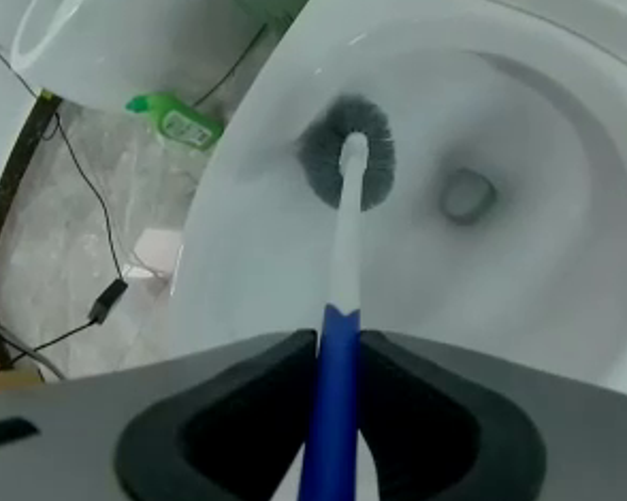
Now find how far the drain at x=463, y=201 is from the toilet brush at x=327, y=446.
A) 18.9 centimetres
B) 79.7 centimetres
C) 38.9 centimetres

C

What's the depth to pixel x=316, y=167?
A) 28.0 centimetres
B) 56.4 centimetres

A

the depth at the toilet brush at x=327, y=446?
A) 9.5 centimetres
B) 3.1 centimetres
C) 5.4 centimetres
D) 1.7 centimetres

A

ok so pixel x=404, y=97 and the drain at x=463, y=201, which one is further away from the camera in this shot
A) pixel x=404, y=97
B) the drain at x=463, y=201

B

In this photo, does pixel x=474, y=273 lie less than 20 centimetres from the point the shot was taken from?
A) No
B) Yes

A

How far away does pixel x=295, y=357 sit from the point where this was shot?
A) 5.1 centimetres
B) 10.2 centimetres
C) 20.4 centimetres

B

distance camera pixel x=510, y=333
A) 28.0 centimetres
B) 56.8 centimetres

A

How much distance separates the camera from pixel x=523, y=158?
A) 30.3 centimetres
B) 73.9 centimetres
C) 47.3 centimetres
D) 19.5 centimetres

A

